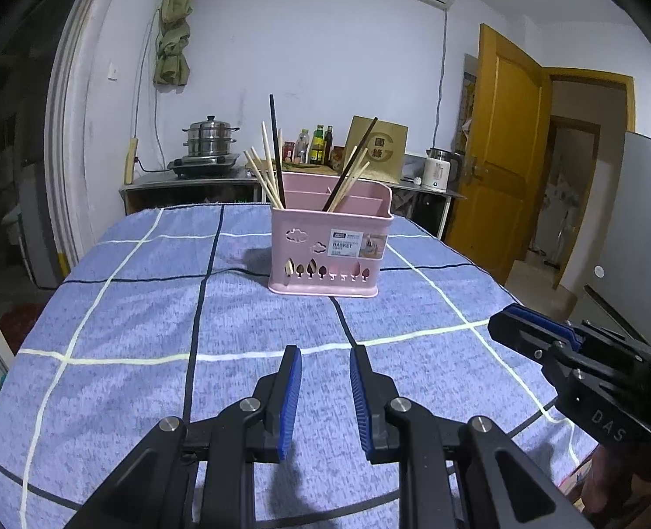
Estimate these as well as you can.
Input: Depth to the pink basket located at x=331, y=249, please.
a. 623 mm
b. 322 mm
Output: b.
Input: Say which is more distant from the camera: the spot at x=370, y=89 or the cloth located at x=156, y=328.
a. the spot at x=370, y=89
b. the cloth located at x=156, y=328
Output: a.
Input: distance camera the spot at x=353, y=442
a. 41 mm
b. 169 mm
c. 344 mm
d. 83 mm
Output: b.
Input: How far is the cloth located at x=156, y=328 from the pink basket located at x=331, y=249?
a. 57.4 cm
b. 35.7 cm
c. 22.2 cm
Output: c.
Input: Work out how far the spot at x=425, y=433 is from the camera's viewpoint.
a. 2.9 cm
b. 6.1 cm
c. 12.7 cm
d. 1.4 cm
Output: b.
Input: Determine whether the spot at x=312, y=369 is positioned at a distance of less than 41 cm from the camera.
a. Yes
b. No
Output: a.
